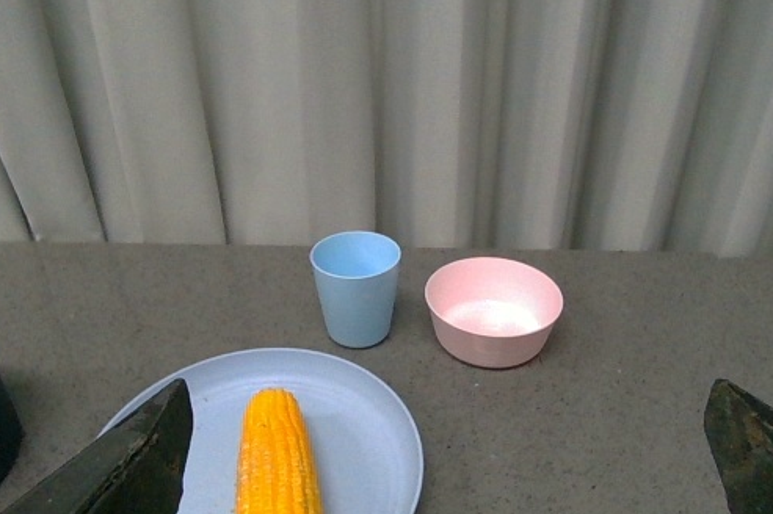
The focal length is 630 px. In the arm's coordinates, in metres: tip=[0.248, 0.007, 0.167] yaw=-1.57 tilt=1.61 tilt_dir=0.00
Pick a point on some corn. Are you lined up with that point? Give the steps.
Corn: pixel (283, 500)
Going straight down, the gripper lands: below the picture
Gap right in the picture ≈ -0.073 m
Gap up in the picture ≈ 0.173 m
Picture right, in the arm's axes = (cos(yaw), sin(yaw)) = (cos(-1.57), sin(-1.57)) = (0.001, -1.000)
Picture up, in the arm's axes = (-sin(yaw), cos(yaw)) = (1.000, 0.001)
Move = gap right × picture right + gap up × picture up = -0.073 × (0.001, -1.000) + 0.173 × (1.000, 0.001) = (0.173, 0.073) m
Target = tip + move = (0.248, 0.007) + (0.173, 0.073) = (0.421, 0.080) m
Distance to move = √(0.173² + 0.073²) = 0.188 m
Lined up (within 0.02 m)? 0.188 ≥ 0.02, so no
